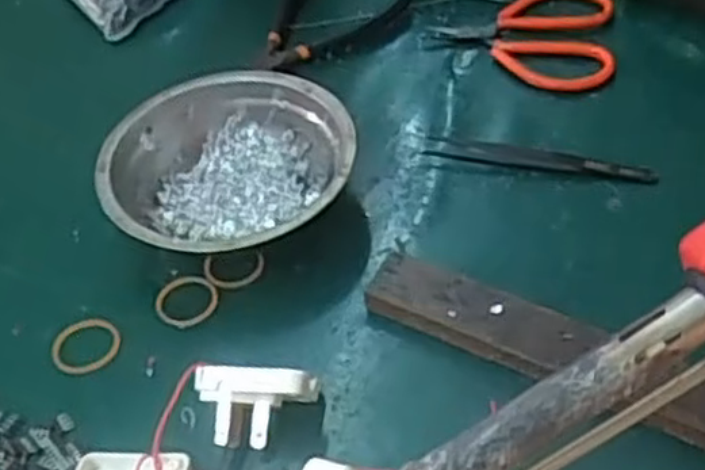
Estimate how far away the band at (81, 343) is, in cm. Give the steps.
Edges: (50, 346), (121, 346)
Physical size parallel to the image plane ≈ 3.5 cm
Apparent size = 121 - 50 = 71 px
Focal length ≈ 910 px
Distance = focal length · physical size / apparent size = 910 · 3.5 / 71 = 44.9 cm
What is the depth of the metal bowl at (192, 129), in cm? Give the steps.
Edges: (93, 182), (357, 144)
Physical size parallel to the image plane ≈ 14.1 cm
Apparent size = √((357 - 93)² + (182 - 144)²) = 267 px
Distance = focal length · physical size / apparent size = 910 · 14.1 / 267 = 48.1 cm
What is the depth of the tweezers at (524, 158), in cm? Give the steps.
Edges: (420, 146), (658, 176)
Physical size parallel to the image plane ≈ 13.4 cm
Apparent size = √((658 - 420)² + (176 - 146)²) = 240 px
Distance = focal length · physical size / apparent size = 910 · 13.4 / 240 = 50.8 cm
